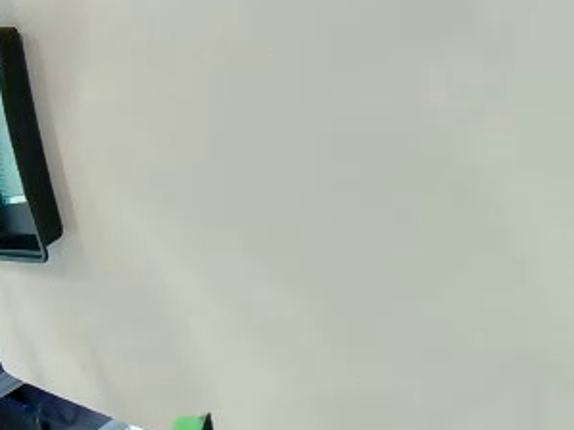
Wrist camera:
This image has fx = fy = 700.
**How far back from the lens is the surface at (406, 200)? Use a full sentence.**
From the lens, the surface at (406, 200) is about 348 millimetres away.

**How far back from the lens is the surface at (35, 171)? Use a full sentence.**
From the lens, the surface at (35, 171) is about 498 millimetres away.

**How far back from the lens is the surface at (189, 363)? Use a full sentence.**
From the lens, the surface at (189, 363) is about 487 millimetres away.

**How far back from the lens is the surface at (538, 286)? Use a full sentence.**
From the lens, the surface at (538, 286) is about 321 millimetres away.

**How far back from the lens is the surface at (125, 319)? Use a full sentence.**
From the lens, the surface at (125, 319) is about 515 millimetres away.

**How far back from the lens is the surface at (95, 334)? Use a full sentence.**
From the lens, the surface at (95, 334) is about 546 millimetres away.

